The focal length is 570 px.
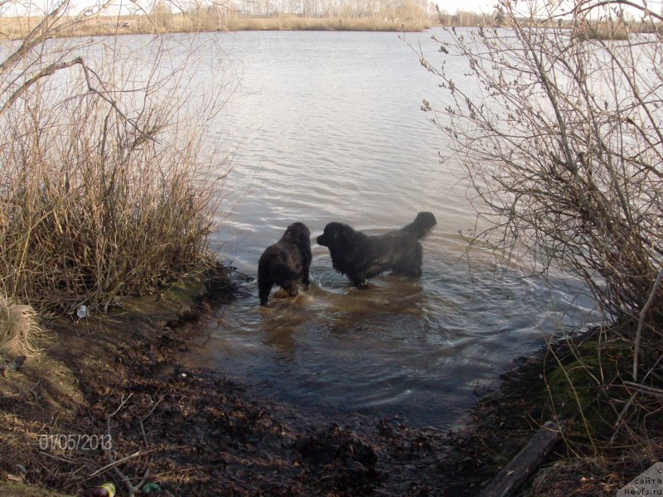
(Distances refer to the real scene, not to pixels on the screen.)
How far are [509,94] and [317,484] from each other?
3.46 metres

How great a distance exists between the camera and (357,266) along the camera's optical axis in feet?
26.3

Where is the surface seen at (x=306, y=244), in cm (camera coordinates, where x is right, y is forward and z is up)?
(-36, 795, 5)

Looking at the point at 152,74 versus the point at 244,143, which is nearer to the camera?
the point at 152,74

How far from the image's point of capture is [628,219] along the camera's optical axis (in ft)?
13.5

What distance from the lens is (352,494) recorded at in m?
4.00

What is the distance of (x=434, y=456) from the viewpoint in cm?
445

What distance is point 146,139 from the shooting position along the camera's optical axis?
6.20 m

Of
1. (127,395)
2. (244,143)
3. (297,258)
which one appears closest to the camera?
(127,395)

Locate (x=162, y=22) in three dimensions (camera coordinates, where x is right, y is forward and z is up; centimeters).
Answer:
(-182, 606, 242)

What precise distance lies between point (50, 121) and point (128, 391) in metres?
2.80

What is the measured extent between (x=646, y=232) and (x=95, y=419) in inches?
178

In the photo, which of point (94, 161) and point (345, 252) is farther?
point (345, 252)

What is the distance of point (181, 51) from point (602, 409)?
5.82 m

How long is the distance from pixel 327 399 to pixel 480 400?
1.42m

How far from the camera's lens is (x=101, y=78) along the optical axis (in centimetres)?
607

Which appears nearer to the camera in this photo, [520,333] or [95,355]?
[95,355]

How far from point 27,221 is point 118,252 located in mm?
928

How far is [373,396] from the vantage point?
5.41 meters

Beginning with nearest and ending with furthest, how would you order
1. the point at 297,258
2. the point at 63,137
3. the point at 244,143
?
the point at 63,137 < the point at 297,258 < the point at 244,143

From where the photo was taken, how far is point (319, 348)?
6.38m

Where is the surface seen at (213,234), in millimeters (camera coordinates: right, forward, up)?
(-2072, 9922, 240)

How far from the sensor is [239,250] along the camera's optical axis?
9195mm
